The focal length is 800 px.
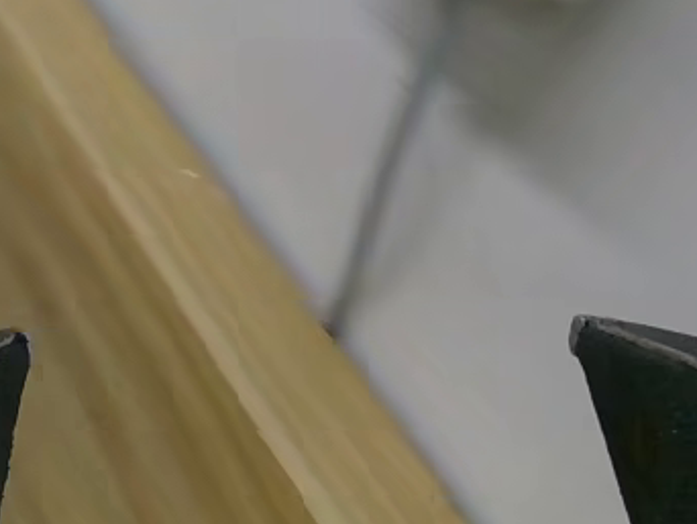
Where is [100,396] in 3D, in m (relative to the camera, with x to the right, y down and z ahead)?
(-0.094, 0.052, 0.294)

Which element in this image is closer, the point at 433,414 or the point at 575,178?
the point at 575,178

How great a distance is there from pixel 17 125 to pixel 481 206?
0.783 feet

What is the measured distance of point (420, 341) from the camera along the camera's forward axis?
32.5cm

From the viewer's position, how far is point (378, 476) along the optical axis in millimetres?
310

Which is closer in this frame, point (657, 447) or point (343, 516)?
point (657, 447)

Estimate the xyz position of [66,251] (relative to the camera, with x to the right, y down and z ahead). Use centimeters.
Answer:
(-12.3, -0.4, 33.7)

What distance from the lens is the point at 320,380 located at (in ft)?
1.09

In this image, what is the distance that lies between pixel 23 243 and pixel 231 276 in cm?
9.3

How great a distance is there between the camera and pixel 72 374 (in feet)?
0.97

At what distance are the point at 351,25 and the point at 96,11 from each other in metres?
0.23

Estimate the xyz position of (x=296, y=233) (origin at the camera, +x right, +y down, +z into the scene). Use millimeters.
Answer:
(-25, -13, 372)

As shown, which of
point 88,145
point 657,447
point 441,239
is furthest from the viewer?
point 88,145

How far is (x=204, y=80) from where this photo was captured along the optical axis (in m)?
0.41

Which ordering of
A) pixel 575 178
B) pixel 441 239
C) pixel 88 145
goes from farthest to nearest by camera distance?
pixel 88 145, pixel 441 239, pixel 575 178

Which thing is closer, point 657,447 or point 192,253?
point 657,447

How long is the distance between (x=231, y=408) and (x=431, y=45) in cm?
15.4

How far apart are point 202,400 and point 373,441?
70mm

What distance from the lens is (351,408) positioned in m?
0.33

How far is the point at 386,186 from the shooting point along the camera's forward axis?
318 mm

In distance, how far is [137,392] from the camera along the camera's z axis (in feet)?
0.99

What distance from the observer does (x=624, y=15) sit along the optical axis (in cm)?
21.9

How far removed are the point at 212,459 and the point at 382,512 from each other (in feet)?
0.22
